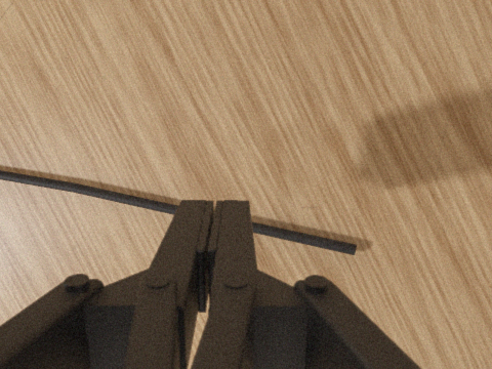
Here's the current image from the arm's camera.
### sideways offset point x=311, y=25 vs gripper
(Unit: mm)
right: 28 mm

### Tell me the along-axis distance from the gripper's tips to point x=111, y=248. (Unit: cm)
4.1 cm

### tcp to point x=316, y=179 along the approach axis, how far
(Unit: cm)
2.0 cm

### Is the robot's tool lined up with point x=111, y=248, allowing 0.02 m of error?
no

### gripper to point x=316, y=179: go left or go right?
right

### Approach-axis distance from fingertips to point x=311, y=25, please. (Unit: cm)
2.6 cm

